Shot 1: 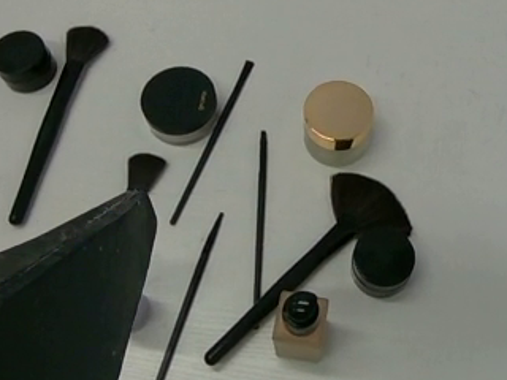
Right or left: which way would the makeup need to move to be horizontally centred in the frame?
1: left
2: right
1: left
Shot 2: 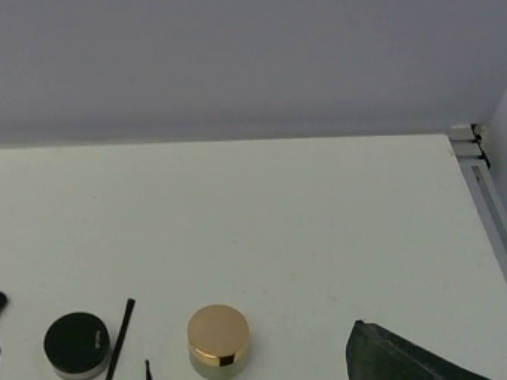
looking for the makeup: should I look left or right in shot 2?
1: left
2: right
1: left
